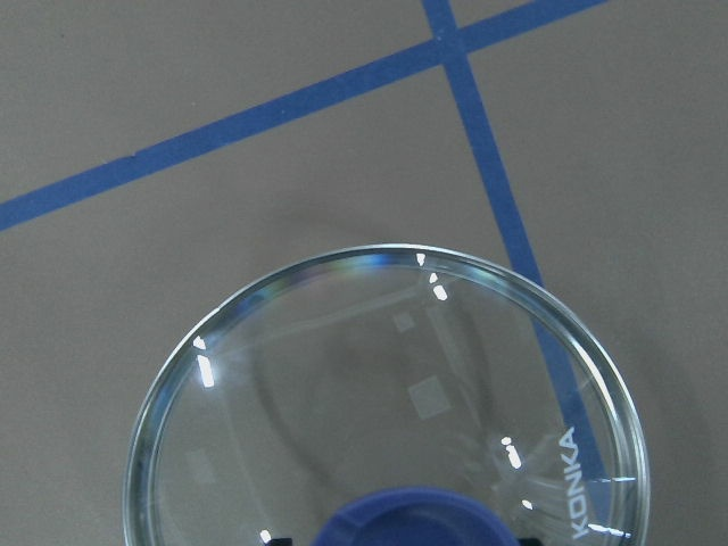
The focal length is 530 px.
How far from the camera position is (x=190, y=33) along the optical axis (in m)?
0.20

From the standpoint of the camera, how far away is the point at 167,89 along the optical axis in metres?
0.21

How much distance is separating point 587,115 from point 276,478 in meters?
0.20

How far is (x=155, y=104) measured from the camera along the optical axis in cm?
20.9

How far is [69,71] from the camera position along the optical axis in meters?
0.21

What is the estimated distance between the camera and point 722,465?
23.2cm

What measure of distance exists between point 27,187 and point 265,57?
10.9cm

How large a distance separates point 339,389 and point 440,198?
0.09m

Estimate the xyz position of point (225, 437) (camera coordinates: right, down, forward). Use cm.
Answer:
(-5.6, 6.6, 21.5)

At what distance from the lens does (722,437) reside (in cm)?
23.1

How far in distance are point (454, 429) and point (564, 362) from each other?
5.3cm

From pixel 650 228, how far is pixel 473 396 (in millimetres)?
103

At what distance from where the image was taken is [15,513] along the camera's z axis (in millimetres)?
232

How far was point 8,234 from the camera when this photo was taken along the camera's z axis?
21.4 centimetres

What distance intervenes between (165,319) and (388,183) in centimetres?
10.9

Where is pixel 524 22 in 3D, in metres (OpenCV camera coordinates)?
(0.064, -0.100, 0.209)

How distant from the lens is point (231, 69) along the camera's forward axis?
208 mm

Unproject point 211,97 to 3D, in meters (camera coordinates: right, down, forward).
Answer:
(-0.061, -0.071, 0.209)
